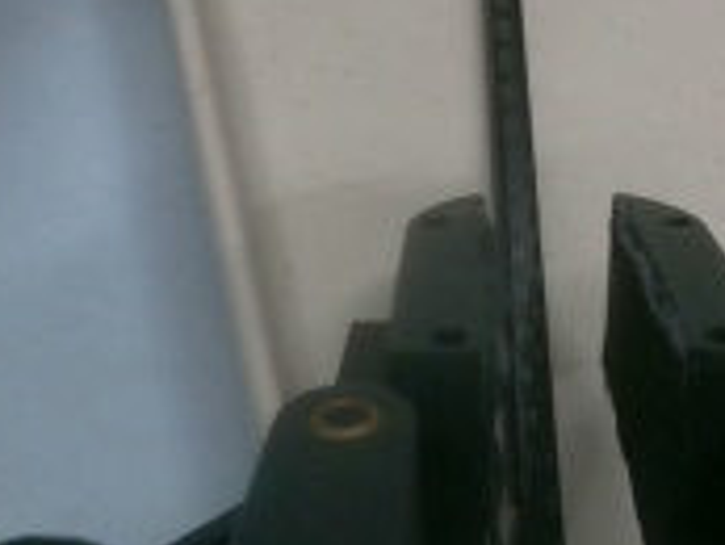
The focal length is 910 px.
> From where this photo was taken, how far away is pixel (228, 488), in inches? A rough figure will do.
4 in or so.
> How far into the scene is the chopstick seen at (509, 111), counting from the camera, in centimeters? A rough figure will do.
Depth: 12 cm.
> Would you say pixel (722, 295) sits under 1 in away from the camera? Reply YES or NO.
NO
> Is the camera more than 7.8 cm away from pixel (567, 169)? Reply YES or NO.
YES
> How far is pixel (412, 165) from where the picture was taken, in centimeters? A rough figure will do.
Maybe 12 cm.
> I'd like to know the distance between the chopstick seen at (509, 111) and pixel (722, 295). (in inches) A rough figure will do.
approx 2 in
